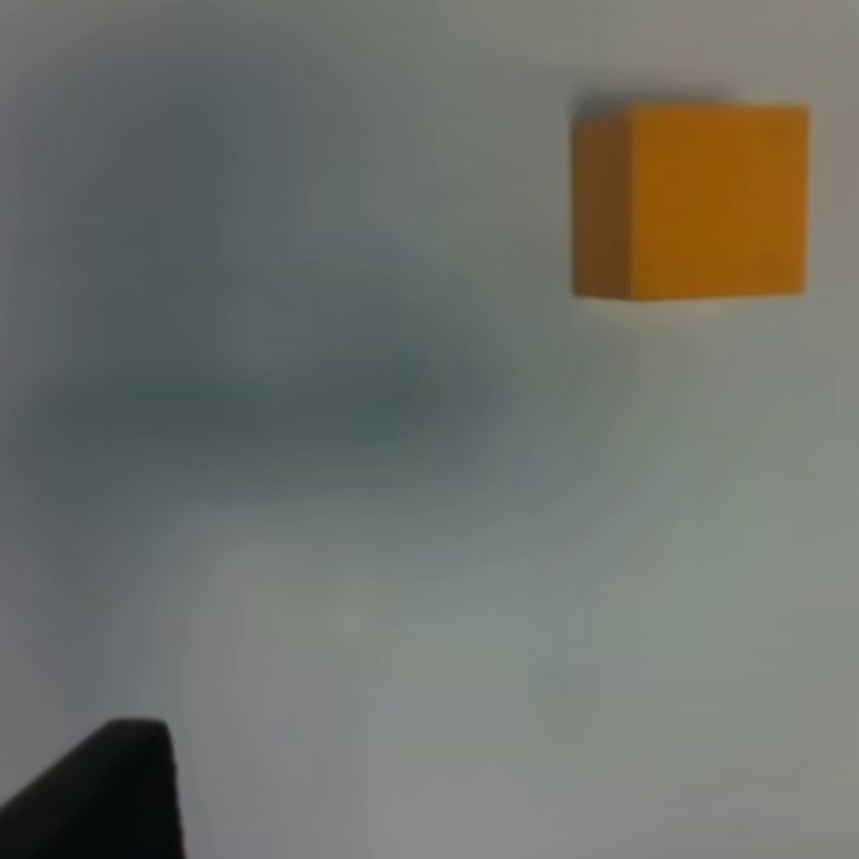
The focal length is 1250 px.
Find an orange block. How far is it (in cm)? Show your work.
Location: (689, 191)
Edges: (573, 202), (806, 202)
Size in the image = 806 − 573 = 233 px
Real size ≈ 5.3 cm
Distance from the camera = focal length × real size ÷ size in the image = 1250 × 5.3 ÷ 233 = 28.4 cm
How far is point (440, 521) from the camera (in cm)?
29.1
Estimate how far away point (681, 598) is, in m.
0.310
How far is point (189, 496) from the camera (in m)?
0.275
